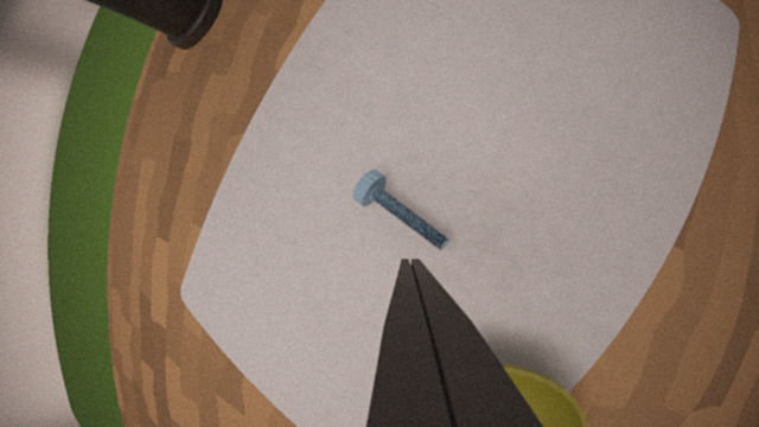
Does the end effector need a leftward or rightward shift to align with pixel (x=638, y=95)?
right
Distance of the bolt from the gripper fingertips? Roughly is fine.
3 inches
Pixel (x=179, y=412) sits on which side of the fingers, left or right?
left
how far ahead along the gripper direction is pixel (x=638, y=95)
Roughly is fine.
2 inches
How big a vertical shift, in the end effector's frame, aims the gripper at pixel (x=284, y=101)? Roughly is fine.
3 inches up
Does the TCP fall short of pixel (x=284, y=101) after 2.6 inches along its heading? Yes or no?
yes
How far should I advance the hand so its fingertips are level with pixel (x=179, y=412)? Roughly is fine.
5 inches
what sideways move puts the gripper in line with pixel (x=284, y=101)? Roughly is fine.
4 inches left
